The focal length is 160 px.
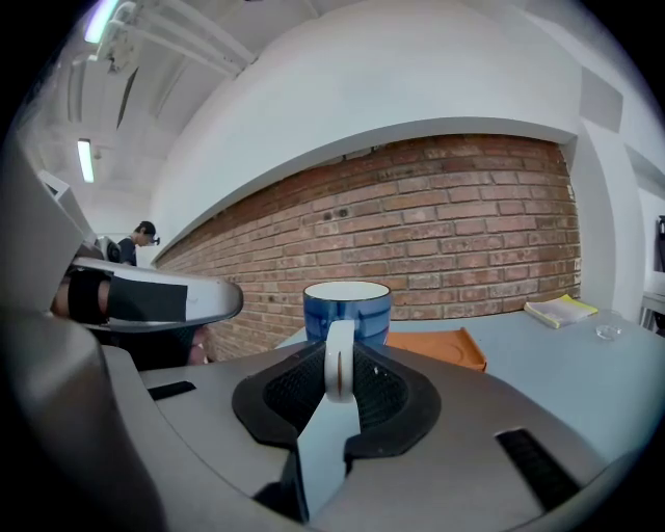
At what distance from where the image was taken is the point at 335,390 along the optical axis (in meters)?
0.092

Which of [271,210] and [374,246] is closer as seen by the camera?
[374,246]

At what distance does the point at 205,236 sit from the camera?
1057 millimetres

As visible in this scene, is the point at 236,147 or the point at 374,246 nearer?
the point at 374,246

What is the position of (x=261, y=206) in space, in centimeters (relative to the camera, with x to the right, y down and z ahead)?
(-41.1, -32.0, 77.2)

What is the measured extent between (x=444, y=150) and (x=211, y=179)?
122.3 cm

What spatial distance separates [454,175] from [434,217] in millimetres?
179

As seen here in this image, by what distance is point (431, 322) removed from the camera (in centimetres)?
48.7

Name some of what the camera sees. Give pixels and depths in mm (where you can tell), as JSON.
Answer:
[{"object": "red brick wall", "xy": [446, 229], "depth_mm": 467}, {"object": "white ceiling", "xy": [416, 74]}]

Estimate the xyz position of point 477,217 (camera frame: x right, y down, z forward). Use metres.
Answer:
(0.479, -0.164, 0.420)

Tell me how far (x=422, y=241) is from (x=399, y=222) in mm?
103

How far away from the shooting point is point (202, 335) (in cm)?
9.0

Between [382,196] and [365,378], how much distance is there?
58.2 centimetres

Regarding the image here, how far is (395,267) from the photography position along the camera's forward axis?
54.5cm

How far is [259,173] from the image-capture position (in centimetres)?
58.7

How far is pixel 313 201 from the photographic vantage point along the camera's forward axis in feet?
2.129

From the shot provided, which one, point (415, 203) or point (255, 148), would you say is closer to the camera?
point (415, 203)

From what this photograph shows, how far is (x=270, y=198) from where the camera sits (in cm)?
74.3
